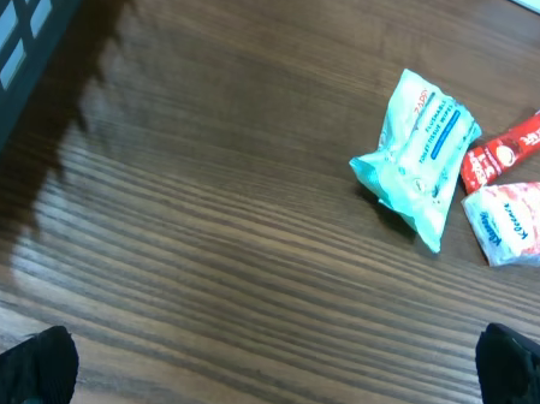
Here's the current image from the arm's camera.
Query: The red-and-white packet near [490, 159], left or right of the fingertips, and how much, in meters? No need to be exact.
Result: 0.17 m right
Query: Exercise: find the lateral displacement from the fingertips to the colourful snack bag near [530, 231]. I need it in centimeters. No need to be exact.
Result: 17 cm right
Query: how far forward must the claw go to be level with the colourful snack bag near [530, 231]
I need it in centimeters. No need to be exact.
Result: 16 cm
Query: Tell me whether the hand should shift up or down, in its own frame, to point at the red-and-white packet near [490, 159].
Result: down
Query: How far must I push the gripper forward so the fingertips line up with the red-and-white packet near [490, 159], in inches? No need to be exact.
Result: 9 in
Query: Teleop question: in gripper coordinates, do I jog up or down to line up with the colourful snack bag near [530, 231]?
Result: down
